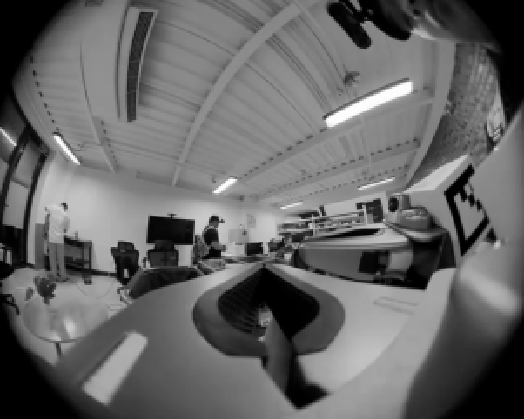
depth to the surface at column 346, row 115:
52.4 inches.
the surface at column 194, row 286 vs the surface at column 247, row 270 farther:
The surface at column 247, row 270.
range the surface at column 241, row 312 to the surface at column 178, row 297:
1.8 inches.
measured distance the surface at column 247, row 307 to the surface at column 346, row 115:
85.2 inches.
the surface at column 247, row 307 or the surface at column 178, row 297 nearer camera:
The surface at column 178, row 297.
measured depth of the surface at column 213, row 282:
2.9 inches.
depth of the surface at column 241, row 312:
2.9 inches.
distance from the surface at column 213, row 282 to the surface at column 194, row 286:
0.5 inches.
